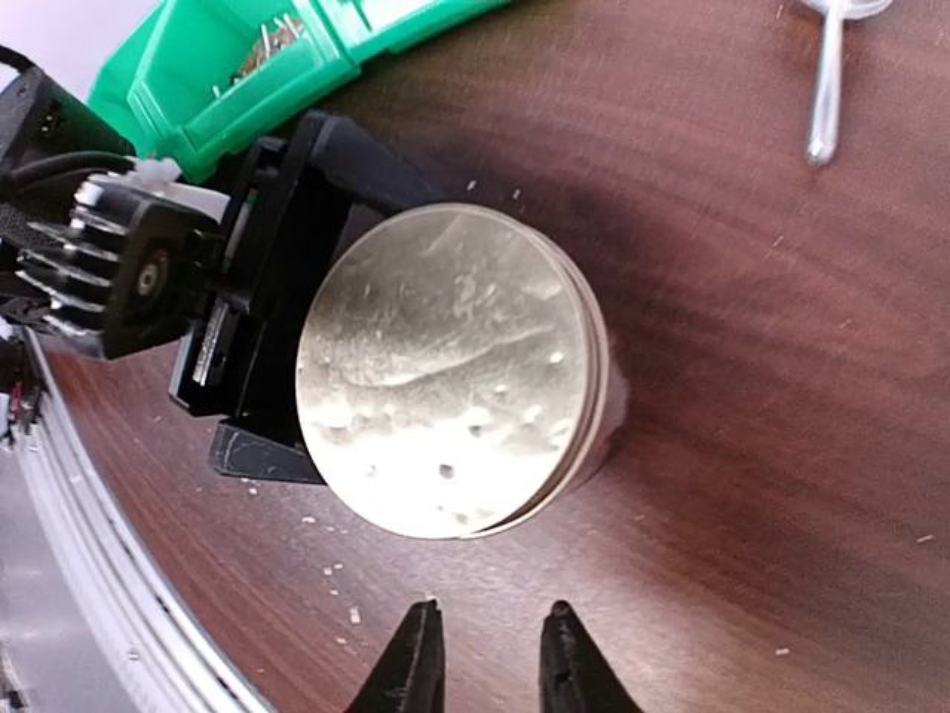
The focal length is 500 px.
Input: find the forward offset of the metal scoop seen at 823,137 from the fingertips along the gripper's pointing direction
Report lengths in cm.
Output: 9.0 centimeters
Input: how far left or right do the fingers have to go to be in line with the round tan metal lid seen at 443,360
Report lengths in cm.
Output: 1.1 centimeters to the left
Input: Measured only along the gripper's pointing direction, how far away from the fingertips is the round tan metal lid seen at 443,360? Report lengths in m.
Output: 0.043 meters
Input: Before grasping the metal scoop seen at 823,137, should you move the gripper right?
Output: Yep
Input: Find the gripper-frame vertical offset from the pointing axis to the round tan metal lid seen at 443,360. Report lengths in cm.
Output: 3.9 centimeters up
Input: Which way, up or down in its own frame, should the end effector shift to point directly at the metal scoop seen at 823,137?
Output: Up
